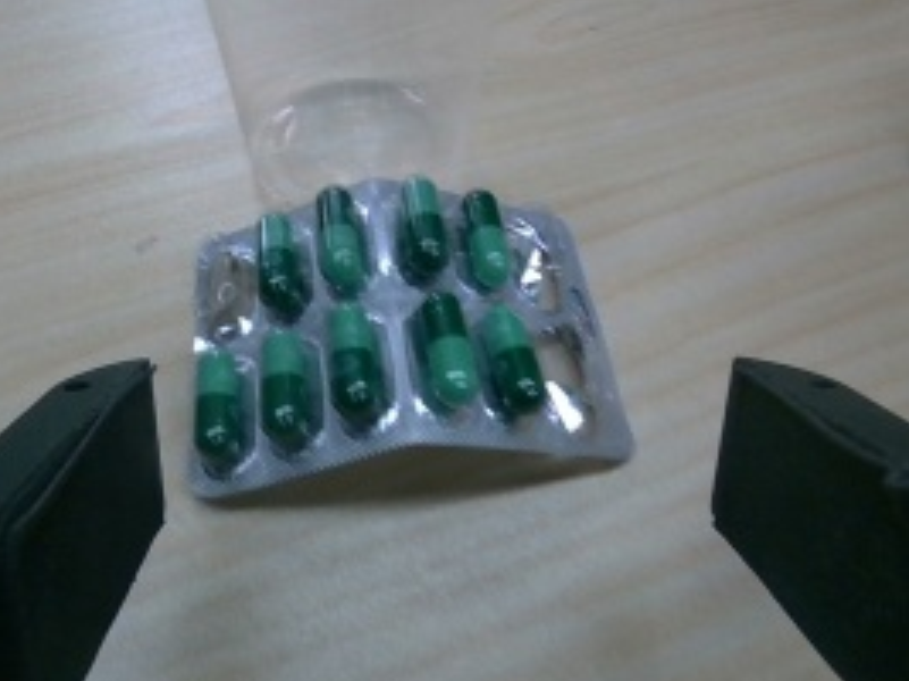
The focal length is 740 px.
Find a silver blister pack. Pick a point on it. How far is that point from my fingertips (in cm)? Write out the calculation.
Where the fingertips would meet: pixel (447, 400), depth: about 11.4 cm
Silver blister pack: pixel (447, 294), depth: about 12.4 cm
Ahead = object depth - fingertip depth = 12.4 - 11.4 = 1.0 cm
Right of the fingertips: about 0.1 cm
Down from the fingertips: about -1.7 cm
Straight-line distance = sqrt(ahead^2 + right^2 + down^2) = sqrt(1.0^2 + 0.1^2 + (-1.7)^2) = 2.0 cm
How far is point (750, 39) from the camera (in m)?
0.193
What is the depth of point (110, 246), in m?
0.155
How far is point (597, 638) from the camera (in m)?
0.116
